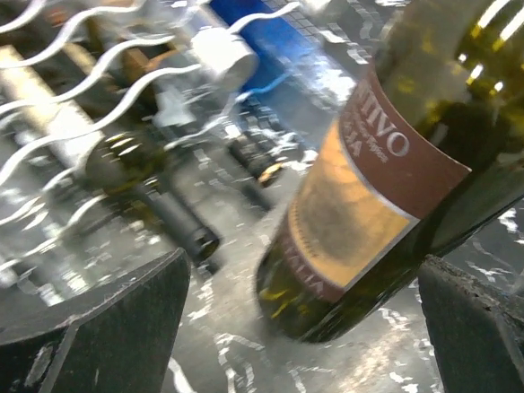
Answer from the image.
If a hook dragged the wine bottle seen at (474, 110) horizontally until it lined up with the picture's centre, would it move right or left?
Left.
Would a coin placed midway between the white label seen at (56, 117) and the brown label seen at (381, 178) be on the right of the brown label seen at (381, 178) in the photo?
No.
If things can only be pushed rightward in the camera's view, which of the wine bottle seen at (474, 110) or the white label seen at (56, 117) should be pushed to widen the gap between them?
The wine bottle.
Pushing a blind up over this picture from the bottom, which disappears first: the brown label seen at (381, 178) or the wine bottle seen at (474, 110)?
The brown label.
